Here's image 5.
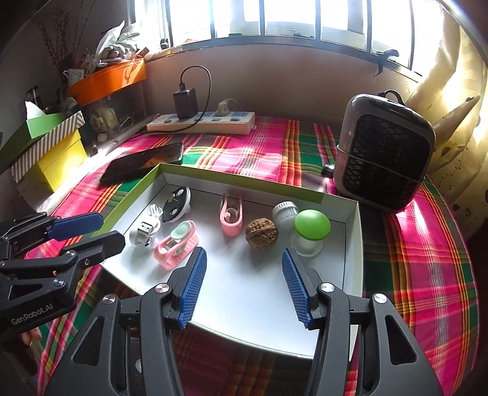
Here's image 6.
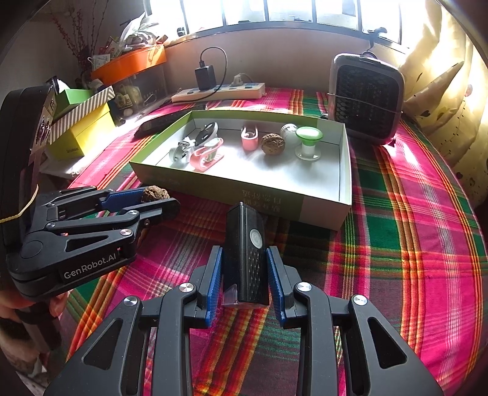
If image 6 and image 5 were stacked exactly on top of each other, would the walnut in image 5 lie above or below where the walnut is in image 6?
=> below
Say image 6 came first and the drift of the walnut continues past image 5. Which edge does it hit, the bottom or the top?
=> the bottom
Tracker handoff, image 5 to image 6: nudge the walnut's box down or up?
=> up
